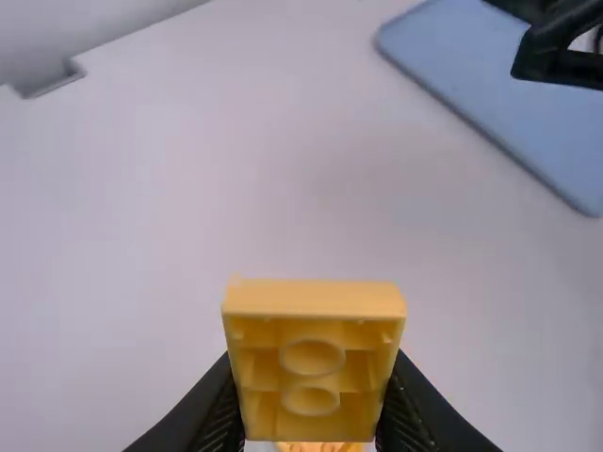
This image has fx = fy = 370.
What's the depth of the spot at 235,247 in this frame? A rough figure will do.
33 centimetres

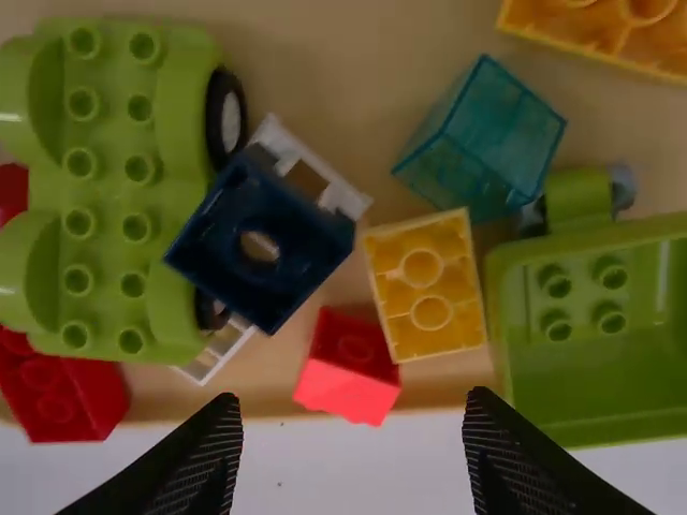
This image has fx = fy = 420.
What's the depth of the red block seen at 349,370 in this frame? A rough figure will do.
13 centimetres

